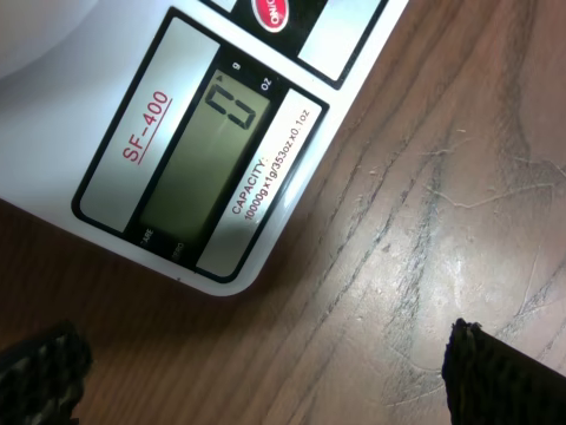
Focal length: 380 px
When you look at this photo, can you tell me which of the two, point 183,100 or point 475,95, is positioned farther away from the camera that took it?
point 475,95

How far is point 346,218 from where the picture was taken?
about 5.8 inches

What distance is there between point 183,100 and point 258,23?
about 1.3 inches

